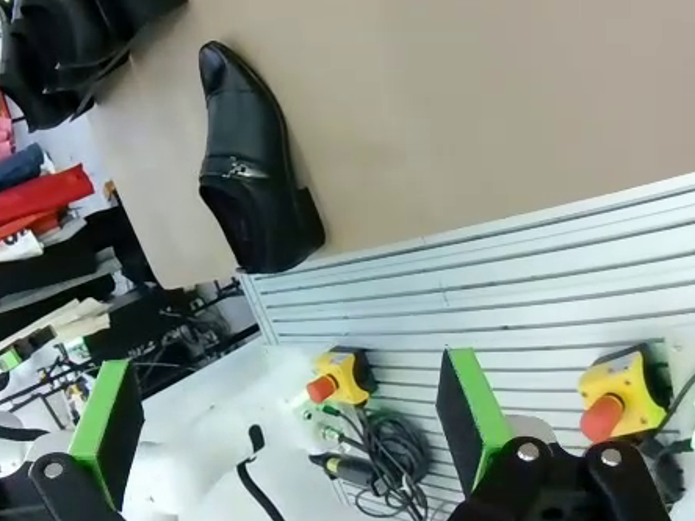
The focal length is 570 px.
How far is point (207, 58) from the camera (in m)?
0.64
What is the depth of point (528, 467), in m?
0.10
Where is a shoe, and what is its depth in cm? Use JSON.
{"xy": [271, 224], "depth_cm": 59.5}
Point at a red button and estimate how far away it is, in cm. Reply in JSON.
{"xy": [323, 388], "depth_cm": 86.9}
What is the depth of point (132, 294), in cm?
291.0
